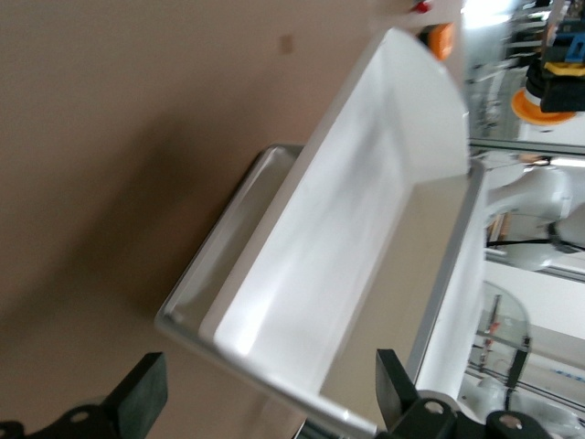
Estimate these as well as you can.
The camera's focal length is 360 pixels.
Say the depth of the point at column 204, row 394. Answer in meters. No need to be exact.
The depth is 0.50 meters.

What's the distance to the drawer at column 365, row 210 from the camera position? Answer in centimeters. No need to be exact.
About 37 centimeters.

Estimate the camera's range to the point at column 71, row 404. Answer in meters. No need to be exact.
The camera is 0.34 meters from the point at column 71, row 404.

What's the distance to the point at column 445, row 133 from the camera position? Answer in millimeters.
The camera is 347 millimeters from the point at column 445, row 133.

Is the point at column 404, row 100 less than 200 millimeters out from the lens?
No

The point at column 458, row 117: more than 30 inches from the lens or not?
No

